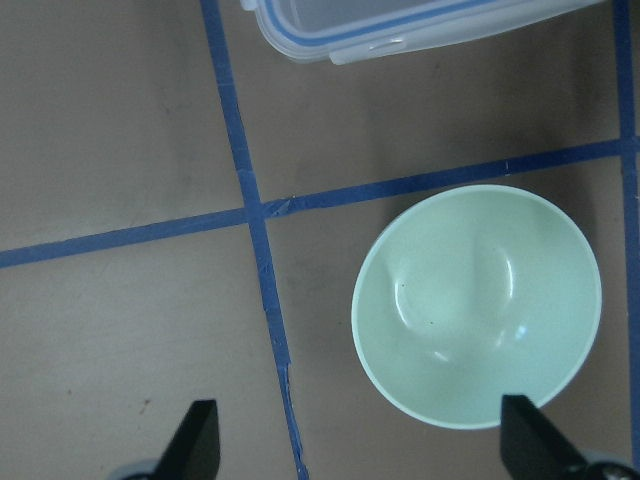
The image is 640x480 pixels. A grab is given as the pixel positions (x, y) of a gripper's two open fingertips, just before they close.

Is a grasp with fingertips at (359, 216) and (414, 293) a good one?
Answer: Yes

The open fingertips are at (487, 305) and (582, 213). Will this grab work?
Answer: Yes

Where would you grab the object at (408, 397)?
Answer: [[350, 199], [432, 320]]

